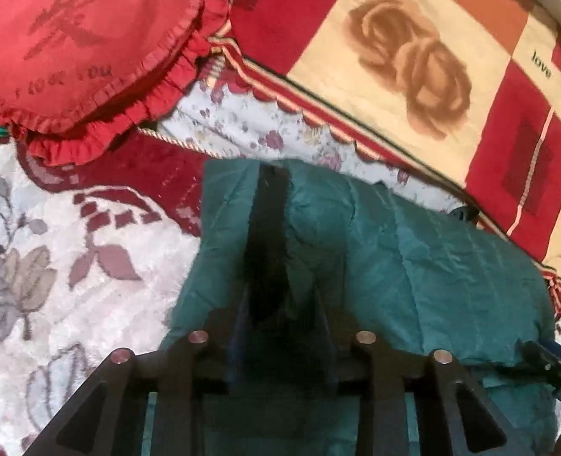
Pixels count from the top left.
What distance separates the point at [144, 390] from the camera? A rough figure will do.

Depth: 0.06 m.

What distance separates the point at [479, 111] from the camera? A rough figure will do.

Depth: 0.27 m.

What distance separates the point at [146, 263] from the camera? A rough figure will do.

Depth: 0.20 m.

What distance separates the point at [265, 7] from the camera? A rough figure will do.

Depth: 0.24 m.

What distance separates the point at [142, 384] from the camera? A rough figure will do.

Depth: 0.06 m.

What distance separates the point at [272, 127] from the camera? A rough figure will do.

Depth: 0.31 m.

